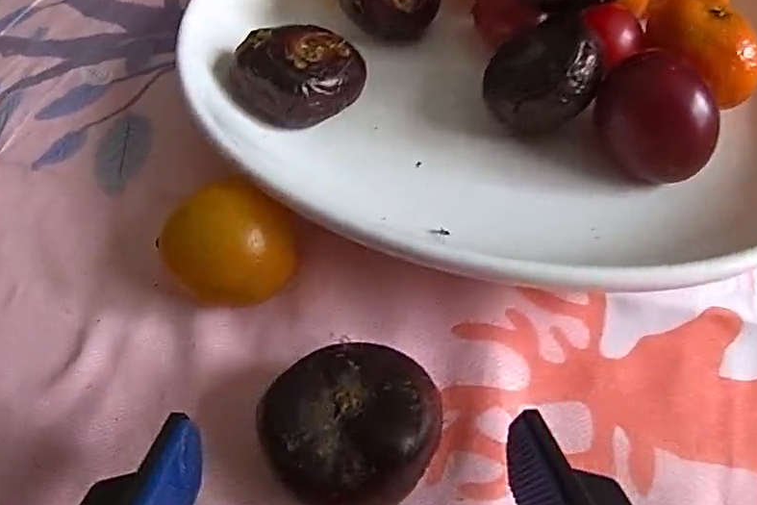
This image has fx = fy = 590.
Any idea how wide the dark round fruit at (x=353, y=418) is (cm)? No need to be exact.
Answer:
4 cm
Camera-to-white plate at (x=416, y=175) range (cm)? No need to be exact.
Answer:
18 cm
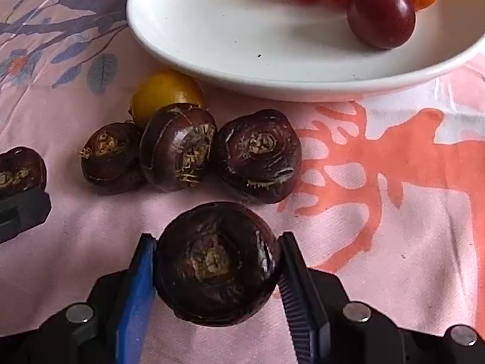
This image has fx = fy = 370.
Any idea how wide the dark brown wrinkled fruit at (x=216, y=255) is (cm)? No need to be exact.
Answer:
4 cm
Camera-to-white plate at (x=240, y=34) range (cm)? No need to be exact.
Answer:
23 cm
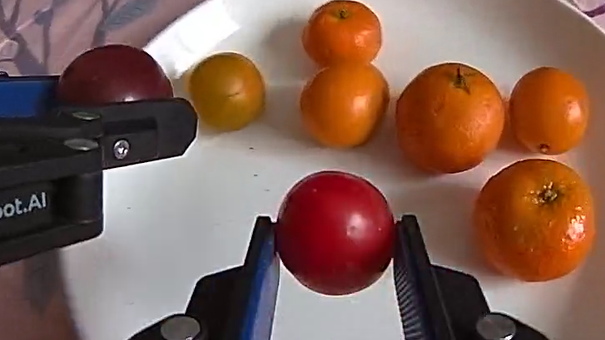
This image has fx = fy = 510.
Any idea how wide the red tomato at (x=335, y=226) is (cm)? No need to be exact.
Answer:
3 cm
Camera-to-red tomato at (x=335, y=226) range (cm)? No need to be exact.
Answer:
11 cm
